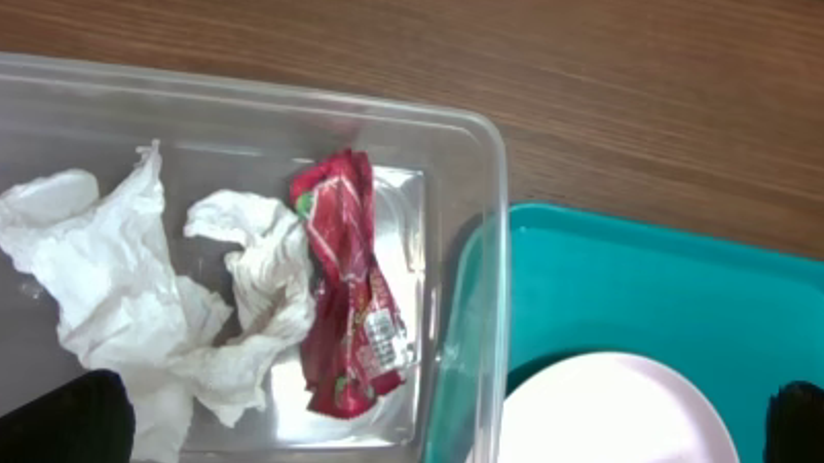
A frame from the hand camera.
Along the tool's pointing axis, how far past the tip is the red wrapper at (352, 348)?
A) 197 millimeters B) 86 millimeters C) 299 millimeters D) 130 millimeters
Answer:
A)
Operator question: is the red wrapper to the gripper's left in this view?
A) Yes B) No
Answer:
A)
